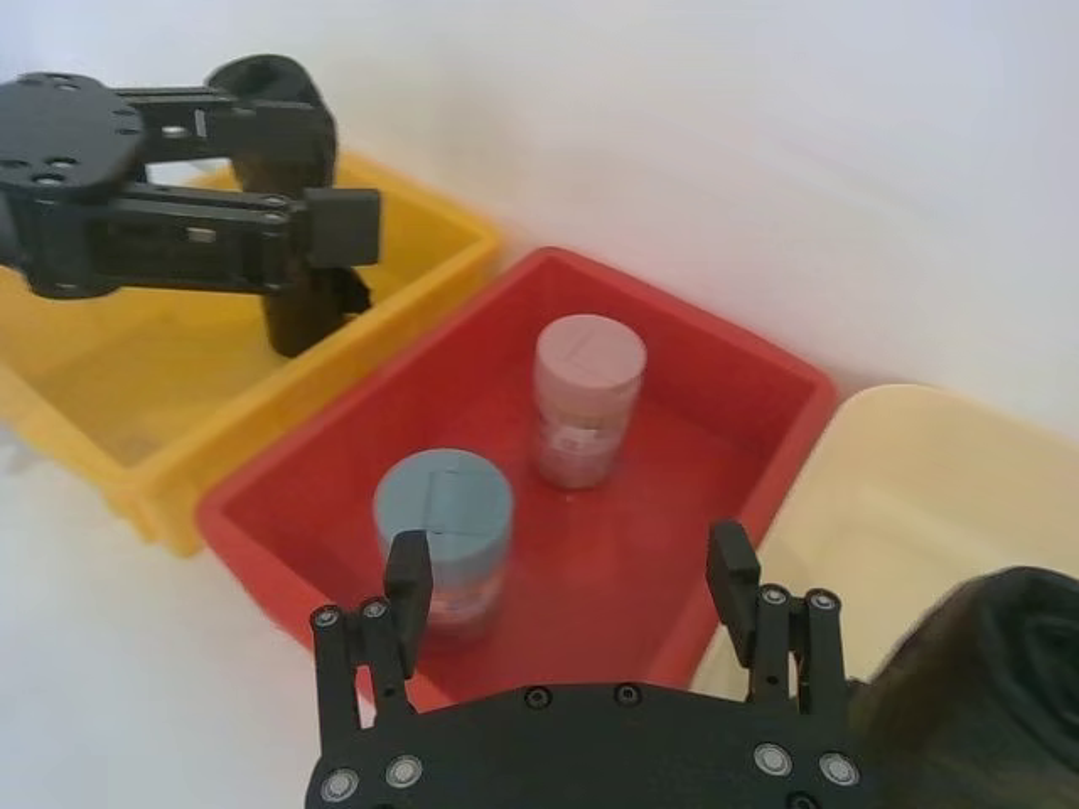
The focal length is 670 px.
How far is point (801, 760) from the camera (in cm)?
9.9
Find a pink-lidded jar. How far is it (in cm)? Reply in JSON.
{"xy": [590, 354], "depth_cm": 30.4}
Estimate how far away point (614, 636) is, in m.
0.30
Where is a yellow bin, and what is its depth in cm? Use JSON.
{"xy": [152, 388], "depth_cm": 37.3}
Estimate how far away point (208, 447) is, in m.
0.27
